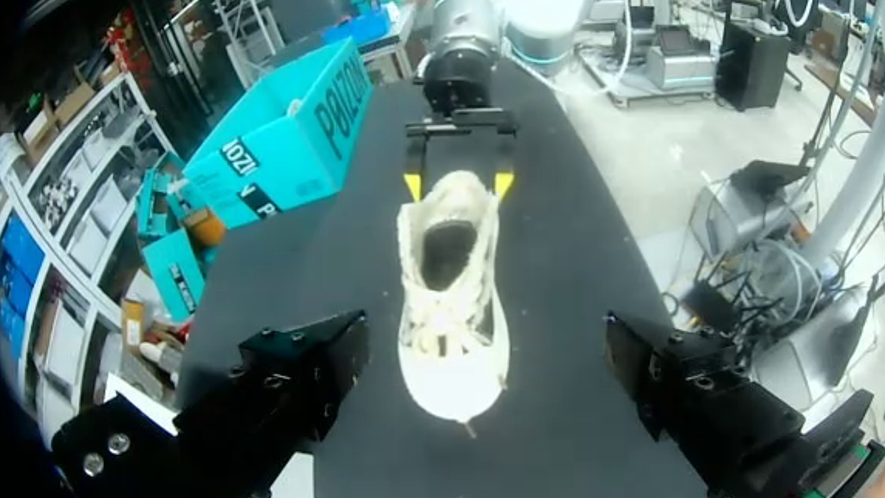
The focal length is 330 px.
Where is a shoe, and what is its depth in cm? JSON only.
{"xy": [452, 327], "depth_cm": 23.3}
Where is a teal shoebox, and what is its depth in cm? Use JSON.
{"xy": [277, 153], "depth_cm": 41.5}
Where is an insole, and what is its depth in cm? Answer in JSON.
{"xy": [449, 242], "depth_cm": 28.7}
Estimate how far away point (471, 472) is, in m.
0.205
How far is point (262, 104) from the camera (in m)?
0.649
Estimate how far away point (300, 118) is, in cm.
40.1
